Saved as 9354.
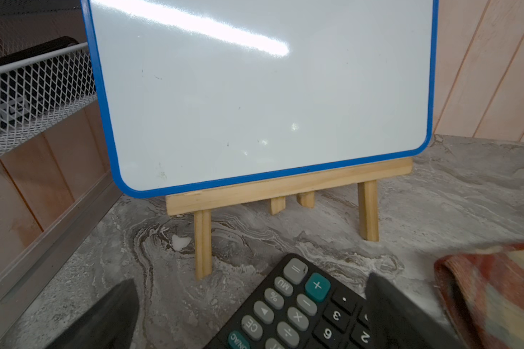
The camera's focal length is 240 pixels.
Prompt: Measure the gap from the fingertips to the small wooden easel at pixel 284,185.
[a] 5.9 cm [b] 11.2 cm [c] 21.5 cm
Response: b

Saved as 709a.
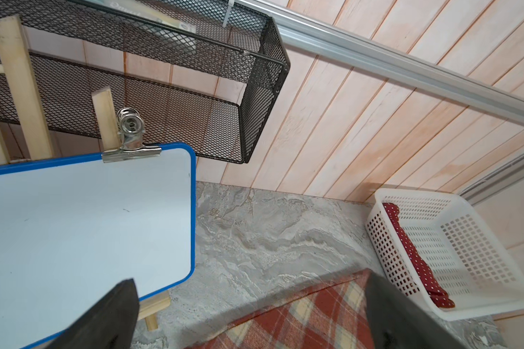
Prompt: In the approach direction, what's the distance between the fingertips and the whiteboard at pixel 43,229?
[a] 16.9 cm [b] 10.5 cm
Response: b

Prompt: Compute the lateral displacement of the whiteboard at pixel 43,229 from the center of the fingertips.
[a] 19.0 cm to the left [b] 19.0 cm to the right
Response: a

